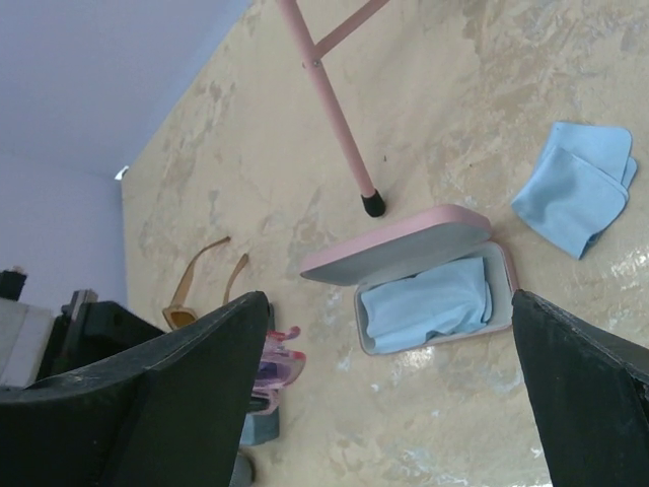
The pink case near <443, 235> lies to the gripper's right.
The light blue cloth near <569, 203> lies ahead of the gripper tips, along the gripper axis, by 157 millimeters.
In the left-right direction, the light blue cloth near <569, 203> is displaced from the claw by 131 millimeters right.
